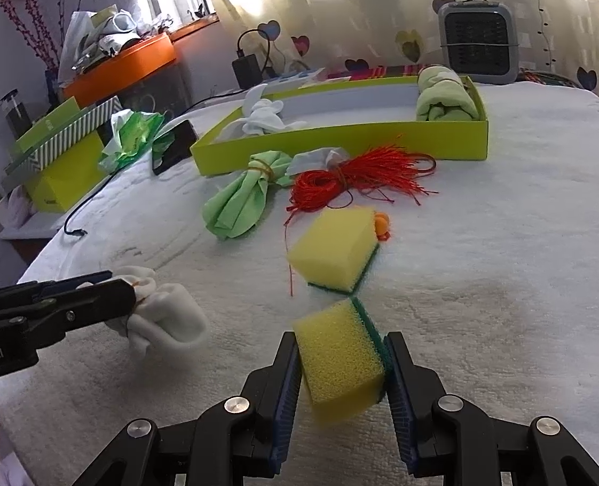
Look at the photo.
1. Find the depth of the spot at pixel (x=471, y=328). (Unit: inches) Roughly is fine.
5
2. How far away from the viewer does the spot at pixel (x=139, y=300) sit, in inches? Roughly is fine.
6
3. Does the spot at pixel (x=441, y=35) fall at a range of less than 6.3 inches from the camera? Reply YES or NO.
NO.
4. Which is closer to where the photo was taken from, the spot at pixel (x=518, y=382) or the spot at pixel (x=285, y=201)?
spot at pixel (x=518, y=382)
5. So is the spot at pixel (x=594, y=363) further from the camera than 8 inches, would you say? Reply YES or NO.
NO.
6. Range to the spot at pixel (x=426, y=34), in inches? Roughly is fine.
19
